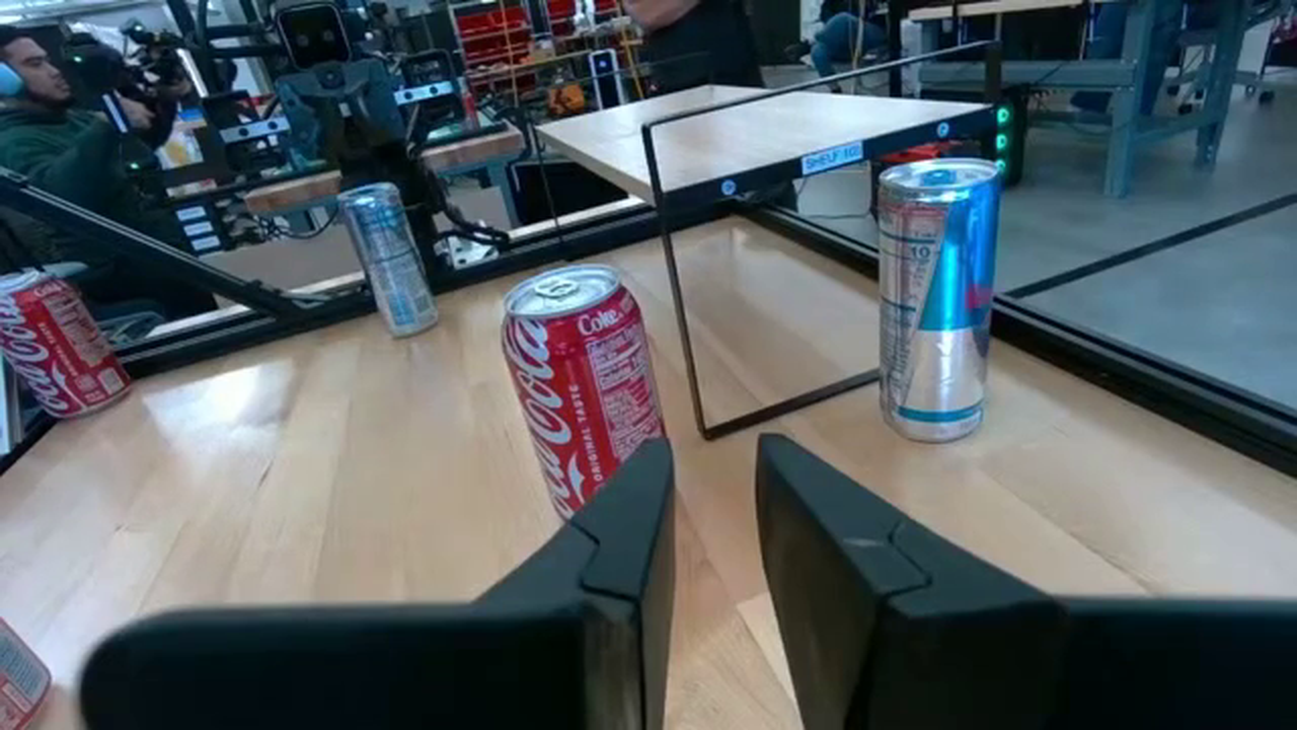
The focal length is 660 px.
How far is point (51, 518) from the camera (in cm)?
45.2
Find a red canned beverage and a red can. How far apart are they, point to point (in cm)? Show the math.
Red canned beverage: pixel (574, 323), depth ≈ 27.1 cm
Red can: pixel (55, 347), depth ≈ 56.8 cm
Difference across the image ≈ 48.4 cm
Depth difference = 56.8 - 27.1 = 29.7 cm
Distance = sqrt(difference across the image^2 + depth difference^2) = sqrt(48.4^2 + 29.7^2) = 56.8 cm
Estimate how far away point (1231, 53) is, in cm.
236.3
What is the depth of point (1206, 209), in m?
2.393
